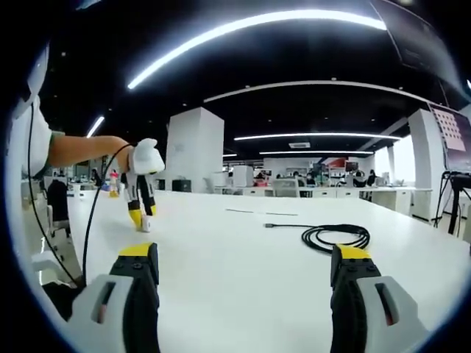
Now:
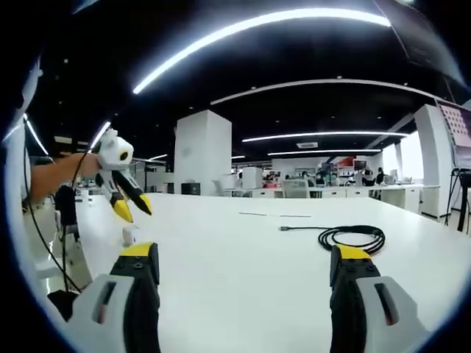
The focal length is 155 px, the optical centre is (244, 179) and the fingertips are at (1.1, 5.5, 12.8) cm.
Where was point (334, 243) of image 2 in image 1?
[318, 241]
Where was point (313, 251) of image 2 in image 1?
[300, 249]
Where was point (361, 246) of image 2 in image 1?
[347, 245]
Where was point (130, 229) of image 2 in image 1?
[123, 226]
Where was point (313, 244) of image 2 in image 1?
[296, 241]
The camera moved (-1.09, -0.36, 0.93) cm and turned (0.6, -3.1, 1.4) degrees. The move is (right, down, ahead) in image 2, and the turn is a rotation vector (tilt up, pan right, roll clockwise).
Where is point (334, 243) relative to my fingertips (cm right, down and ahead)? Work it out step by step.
Same point in image 1: (318, 241)
Lens distortion: too large to triangulate
Depth ≈ 26.4 cm
Right of the camera ≈ 18.8 cm
Down from the camera ≈ 13.3 cm
Offset = (right, down, depth) - fingertips = (18.8, 13.3, 26.4) - (1.1, 5.5, 12.8) = (17.7, 7.8, 13.6) cm
Between the fingers? no
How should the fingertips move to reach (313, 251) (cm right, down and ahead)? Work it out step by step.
Same point in image 1: (300, 249)
Lens distortion: too large to triangulate
Depth ≈ 24.5 cm
Right of the camera ≈ 12.9 cm
Down from the camera ≈ 13.5 cm
Offset = (right, down, depth) - fingertips = (12.9, 13.5, 24.5) - (1.1, 5.5, 12.8) = (11.8, 8.0, 11.7) cm
Between the fingers? no
